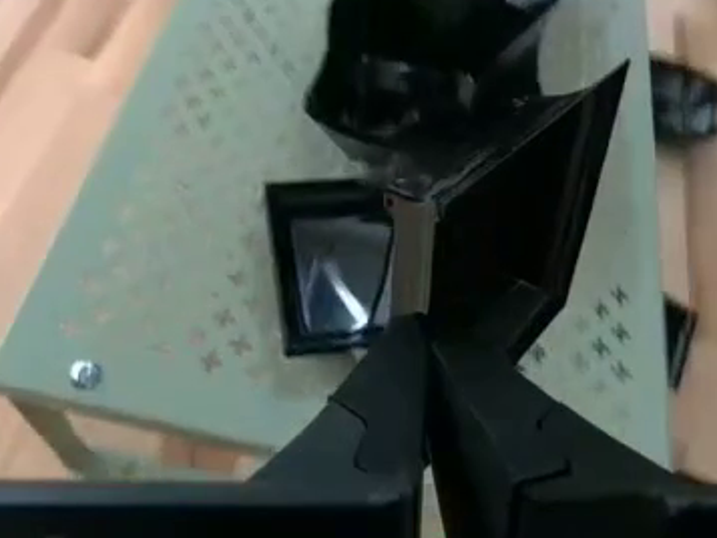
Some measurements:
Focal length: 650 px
In this picture, how far from the camera is the point at (39, 67)? In cm, please. Digits only. Answer: 46.8
In this picture, how far from the camera is the point at (559, 133)? In cm, please. Digits only. Answer: 13.8
In this picture, how far from the camera is the point at (687, 420)? In cm, please. Digits only. Answer: 42.5
In this picture, how far from the camera is the point at (248, 332)? In cm, please. Digits only. Answer: 23.5
In this picture, how far from the camera is the point at (75, 265)? In cm, please. Digits only. Answer: 23.6
In this picture, how far from the camera is the point at (408, 320)? In cm, please. Digits only. Answer: 10.5
Estimate the true distance between the point at (39, 67) and the point at (75, 265). In cm, please. Digits only. Answer: 30.3
